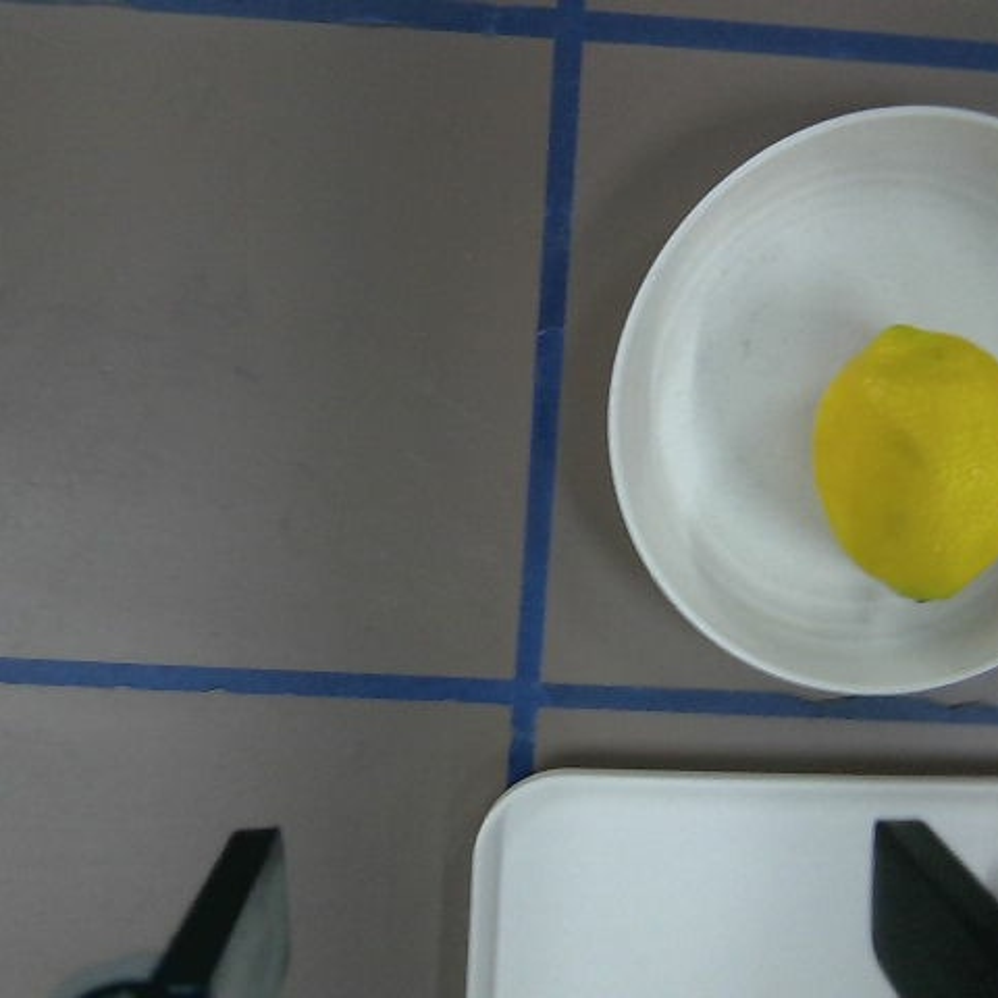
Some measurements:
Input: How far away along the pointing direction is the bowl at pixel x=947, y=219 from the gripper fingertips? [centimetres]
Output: approximately 19.2 centimetres
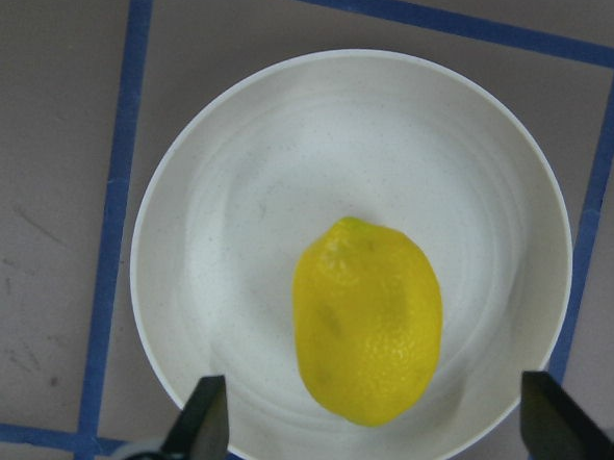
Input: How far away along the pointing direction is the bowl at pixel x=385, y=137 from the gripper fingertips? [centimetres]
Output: approximately 7.8 centimetres
